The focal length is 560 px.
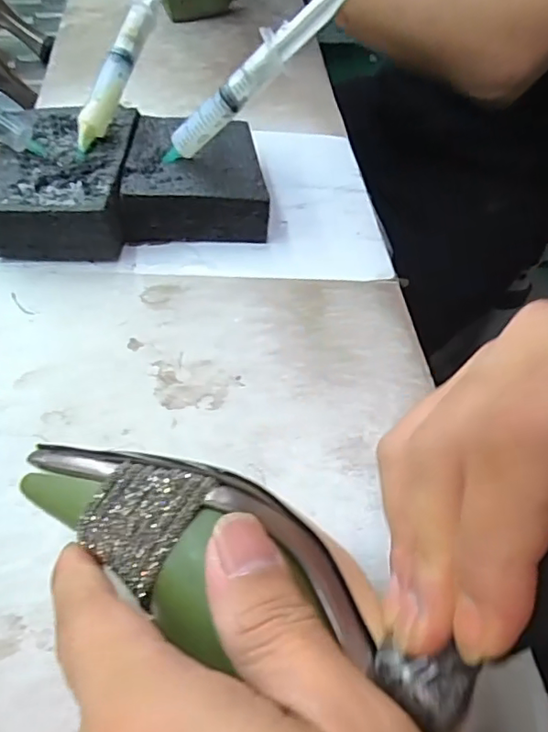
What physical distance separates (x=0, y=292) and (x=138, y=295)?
79 mm

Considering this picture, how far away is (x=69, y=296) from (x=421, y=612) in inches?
10.19

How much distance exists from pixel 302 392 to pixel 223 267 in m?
0.104

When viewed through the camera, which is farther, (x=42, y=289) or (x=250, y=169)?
(x=250, y=169)

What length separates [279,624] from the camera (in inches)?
4.98

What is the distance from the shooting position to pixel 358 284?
33.7cm

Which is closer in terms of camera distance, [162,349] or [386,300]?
[162,349]

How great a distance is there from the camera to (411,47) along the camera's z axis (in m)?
0.493

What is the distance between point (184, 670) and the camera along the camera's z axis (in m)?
0.115

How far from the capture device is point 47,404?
0.889 ft

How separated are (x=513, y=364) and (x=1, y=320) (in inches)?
10.44

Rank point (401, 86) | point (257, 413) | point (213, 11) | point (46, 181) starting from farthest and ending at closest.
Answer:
point (401, 86) > point (213, 11) > point (46, 181) > point (257, 413)

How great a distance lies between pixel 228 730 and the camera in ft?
0.327

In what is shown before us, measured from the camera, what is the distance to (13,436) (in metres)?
0.258

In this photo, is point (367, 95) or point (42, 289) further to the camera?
point (367, 95)

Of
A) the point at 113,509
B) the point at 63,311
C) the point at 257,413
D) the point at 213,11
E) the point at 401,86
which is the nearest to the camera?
the point at 113,509

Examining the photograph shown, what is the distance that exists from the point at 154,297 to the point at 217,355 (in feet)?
0.189

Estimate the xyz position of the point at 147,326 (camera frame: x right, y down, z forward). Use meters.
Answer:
(-0.070, -0.021, 0.309)

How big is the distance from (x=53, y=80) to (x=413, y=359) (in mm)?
420

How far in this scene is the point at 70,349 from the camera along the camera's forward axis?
0.965 feet

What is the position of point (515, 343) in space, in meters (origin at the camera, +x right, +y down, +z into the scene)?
(0.067, -0.006, 0.158)

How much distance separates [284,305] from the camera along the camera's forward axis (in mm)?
323

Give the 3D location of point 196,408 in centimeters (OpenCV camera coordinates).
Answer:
(-3.8, 2.2, 27.4)
